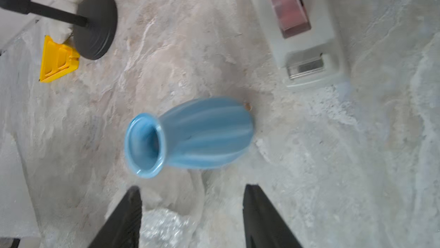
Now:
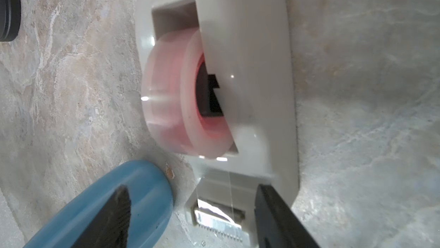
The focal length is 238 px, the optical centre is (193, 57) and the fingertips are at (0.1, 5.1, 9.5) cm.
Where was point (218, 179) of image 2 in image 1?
[297, 59]
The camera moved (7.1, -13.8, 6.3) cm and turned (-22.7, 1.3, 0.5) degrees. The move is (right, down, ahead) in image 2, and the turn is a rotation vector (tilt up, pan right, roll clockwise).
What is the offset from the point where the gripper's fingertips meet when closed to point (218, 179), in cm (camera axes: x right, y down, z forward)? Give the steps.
In image 1: (297, 59)
Lens distortion: small
Corrected for the turn = (297, 59) rotated by (22.7, -1.3, -0.5) degrees = (298, -41)
Parallax in y = -41 - 179 = -220 px
Pixels from centre = -41 - 57 = -98 px
Depth = (focal length × move down - pixels from centre × move ahead) / parallax = (238 × (-13.8) - (-98) × 6.3) / (-220) = (-3284.4 - (-617.4)) / (-220) = -2667 / (-220) = 12.1 cm
Right of the camera ≈ 1.3 cm
Down from the camera ≈ 5.7 cm
Offset = (right, down, depth) - fingertips = (1.3, 5.7, 12.1) - (0.1, 5.1, 9.5) = (1.2, 0.6, 2.6) cm
Would closing now pinch that exact spot? no
